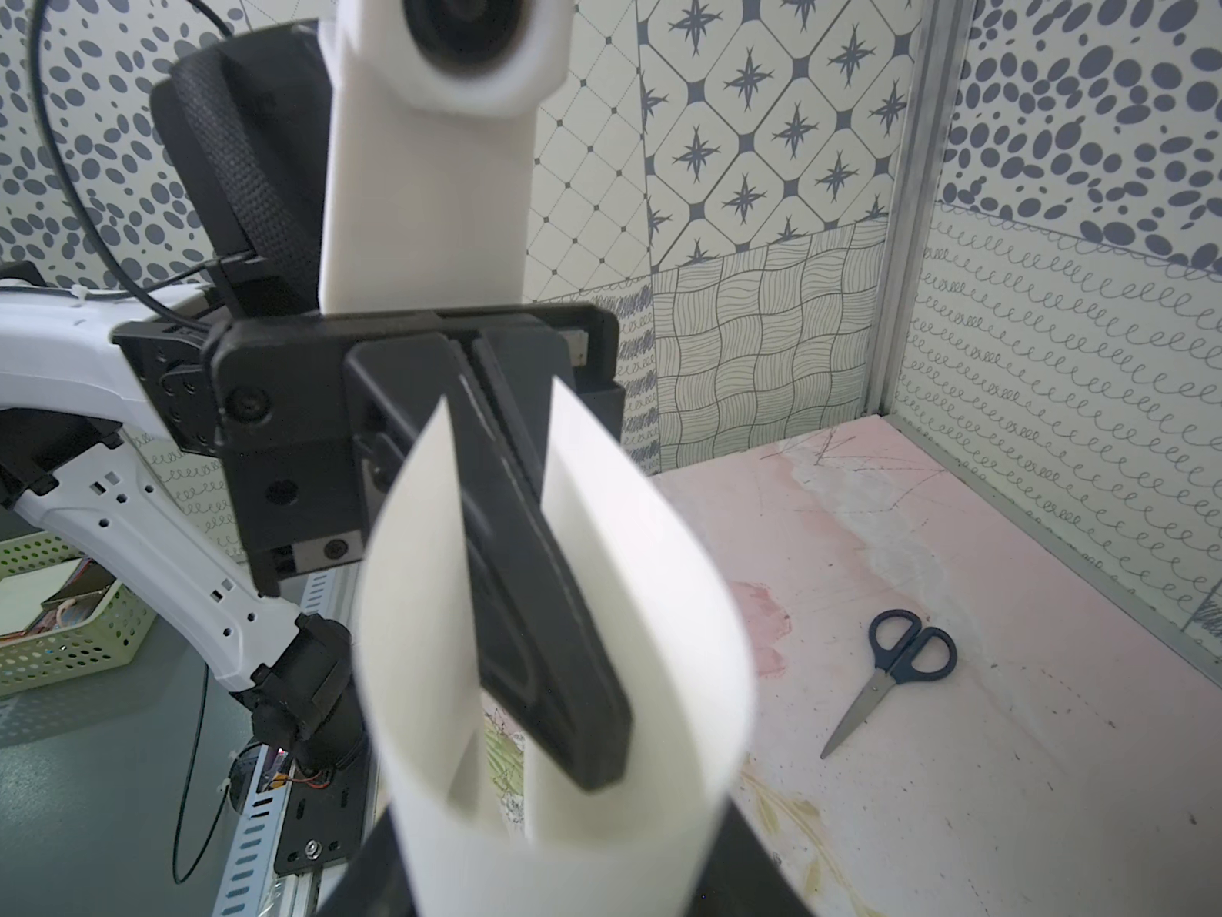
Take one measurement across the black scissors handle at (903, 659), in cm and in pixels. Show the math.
True size ≈ 5.6 cm
Edges: (893, 678), (923, 627)
Apparent size = √((923 − 893)² + (678 − 627)²) = 59 px
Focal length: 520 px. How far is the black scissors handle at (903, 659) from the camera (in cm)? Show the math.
Distance from the camera = focal length × true size ÷ apparent size = 520 × 5.6 ÷ 59 = 49.4 cm
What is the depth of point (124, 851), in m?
0.472
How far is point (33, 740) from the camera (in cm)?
58.0
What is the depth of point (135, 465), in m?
0.377
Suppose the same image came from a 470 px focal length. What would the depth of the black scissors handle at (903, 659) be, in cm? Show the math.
Distance from the camera = focal length × true size ÷ apparent size = 470 × 5.6 ÷ 59 = 44.6 cm
